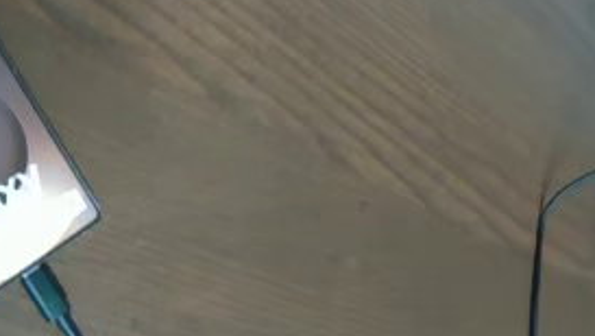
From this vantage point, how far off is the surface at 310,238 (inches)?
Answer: 16.5 inches
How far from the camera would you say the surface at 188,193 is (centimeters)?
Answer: 36.5 centimeters
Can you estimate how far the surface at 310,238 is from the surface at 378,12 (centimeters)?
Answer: 16.2 centimeters
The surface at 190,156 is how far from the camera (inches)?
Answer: 14.5 inches
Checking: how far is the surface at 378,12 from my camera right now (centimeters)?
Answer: 47.2 centimeters
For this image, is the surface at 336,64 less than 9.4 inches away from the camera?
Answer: No
